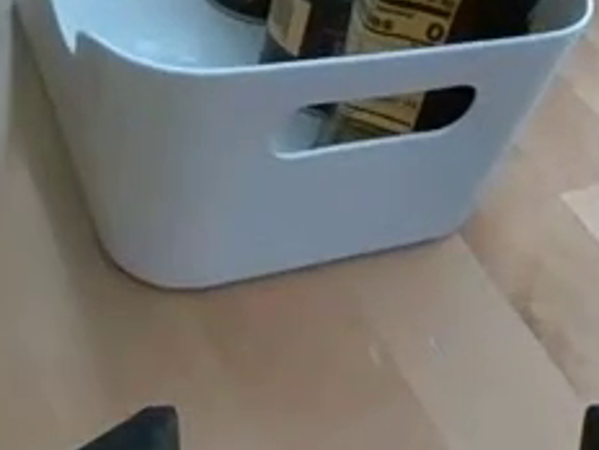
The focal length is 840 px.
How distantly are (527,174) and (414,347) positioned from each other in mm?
98

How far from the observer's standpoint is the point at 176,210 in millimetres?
211

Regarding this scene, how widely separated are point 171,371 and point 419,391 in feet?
0.22

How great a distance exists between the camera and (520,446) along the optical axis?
0.22 metres

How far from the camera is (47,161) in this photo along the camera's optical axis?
0.27 meters

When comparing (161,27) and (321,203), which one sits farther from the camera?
(161,27)

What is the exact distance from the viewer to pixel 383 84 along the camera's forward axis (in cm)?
19.5

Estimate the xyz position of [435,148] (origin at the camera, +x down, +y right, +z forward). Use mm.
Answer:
(-20, 36, 226)

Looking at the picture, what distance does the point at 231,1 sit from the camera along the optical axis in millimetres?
333

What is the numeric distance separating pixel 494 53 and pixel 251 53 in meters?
0.14

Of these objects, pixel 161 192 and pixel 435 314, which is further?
pixel 435 314

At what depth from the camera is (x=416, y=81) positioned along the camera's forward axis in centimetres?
19.9

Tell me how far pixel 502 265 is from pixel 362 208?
0.202ft

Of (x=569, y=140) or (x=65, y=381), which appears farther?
(x=569, y=140)

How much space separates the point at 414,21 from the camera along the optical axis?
22.0 centimetres

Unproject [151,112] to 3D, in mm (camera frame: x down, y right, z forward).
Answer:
(-24, -32, 186)

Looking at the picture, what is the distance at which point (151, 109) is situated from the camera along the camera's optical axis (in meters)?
0.18

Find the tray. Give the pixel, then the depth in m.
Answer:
(269,151), 0.199 m
